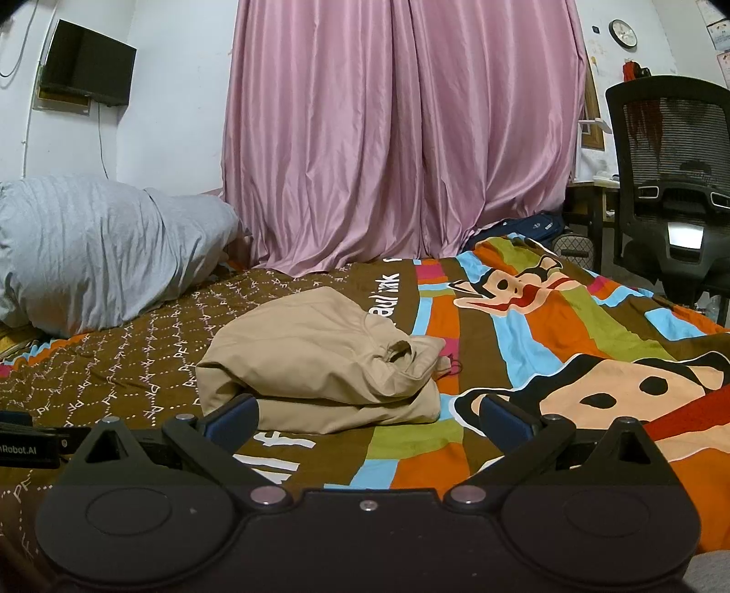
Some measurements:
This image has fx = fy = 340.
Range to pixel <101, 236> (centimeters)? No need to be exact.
75 cm

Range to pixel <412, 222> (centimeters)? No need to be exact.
143 cm

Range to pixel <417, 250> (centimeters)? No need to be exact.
148 cm

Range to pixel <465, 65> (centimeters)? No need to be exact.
122 cm

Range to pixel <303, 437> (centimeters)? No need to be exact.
34 cm

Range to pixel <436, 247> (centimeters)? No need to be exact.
148 cm

